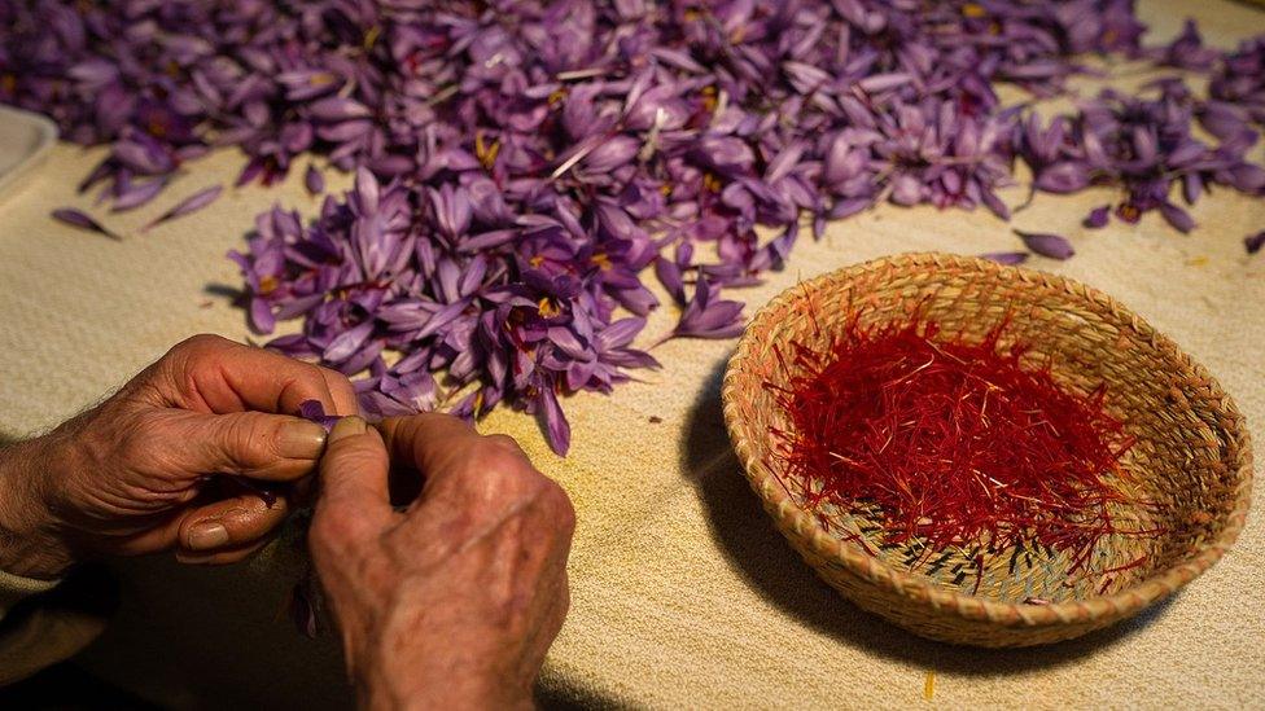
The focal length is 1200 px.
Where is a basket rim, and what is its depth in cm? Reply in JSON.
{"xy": [919, 583], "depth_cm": 46.2}
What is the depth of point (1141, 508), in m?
0.56
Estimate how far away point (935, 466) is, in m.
0.56
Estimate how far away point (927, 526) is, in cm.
54.9
